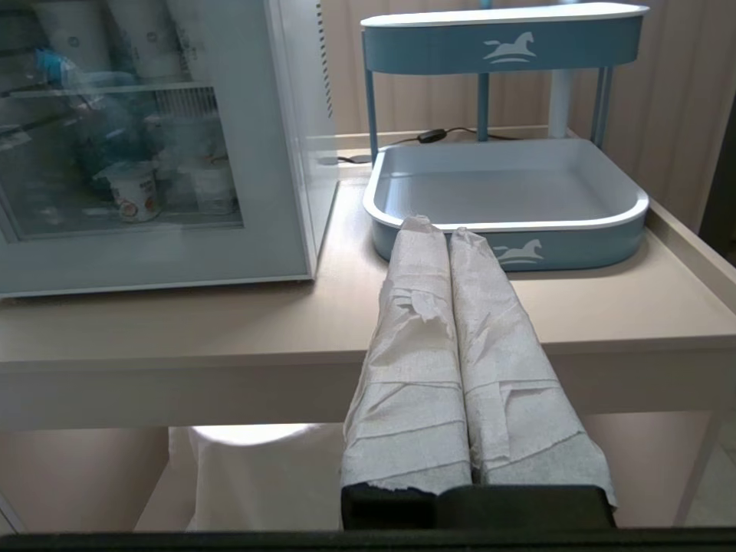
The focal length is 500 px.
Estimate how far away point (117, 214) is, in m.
0.53
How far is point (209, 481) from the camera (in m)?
0.71
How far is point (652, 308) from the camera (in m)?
0.49
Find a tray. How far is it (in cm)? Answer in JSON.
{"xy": [539, 194], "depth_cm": 75.0}
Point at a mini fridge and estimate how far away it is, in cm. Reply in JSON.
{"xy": [195, 202], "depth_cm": 52.5}
